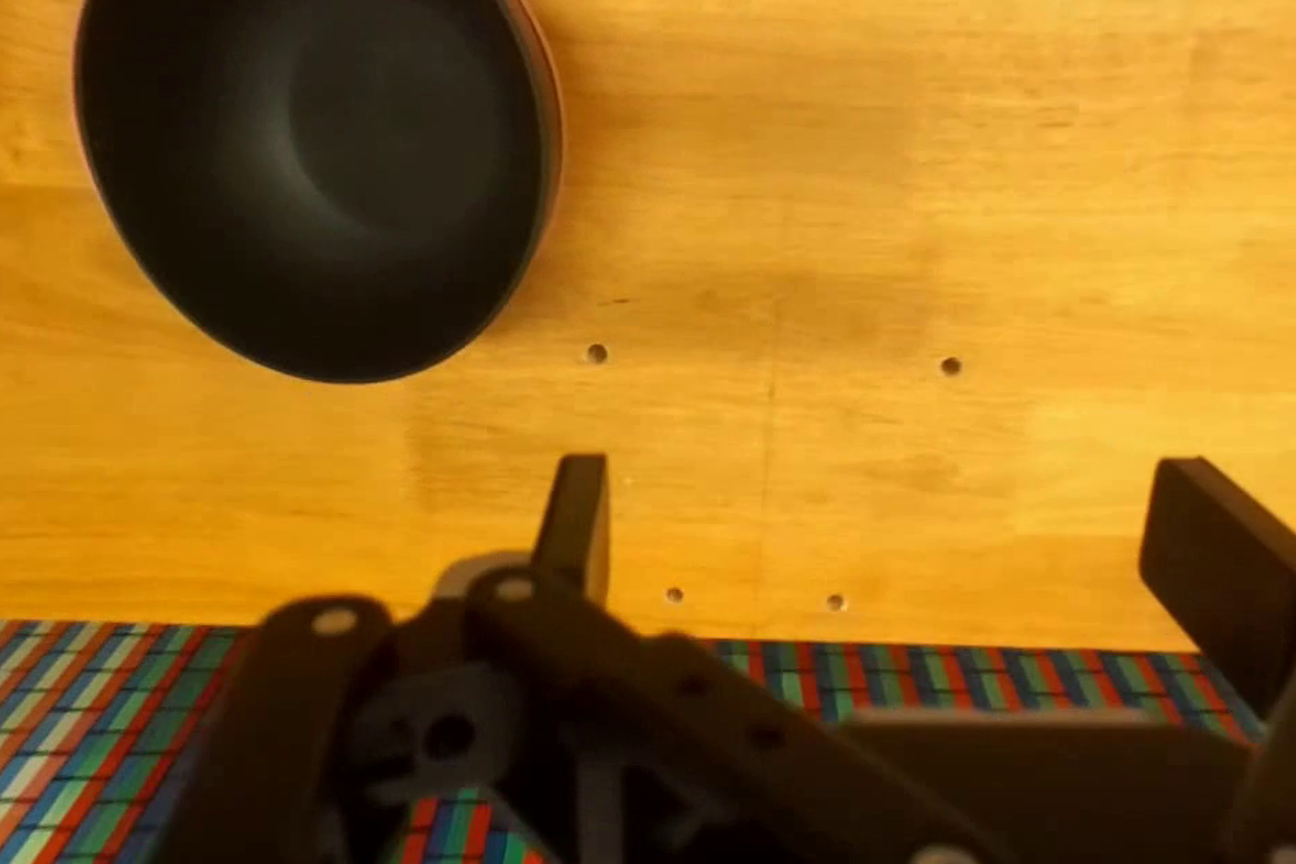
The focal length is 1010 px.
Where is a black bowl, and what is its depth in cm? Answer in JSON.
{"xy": [329, 147], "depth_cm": 41.1}
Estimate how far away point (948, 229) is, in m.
0.42
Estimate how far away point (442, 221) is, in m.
0.42
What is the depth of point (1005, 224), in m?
0.42
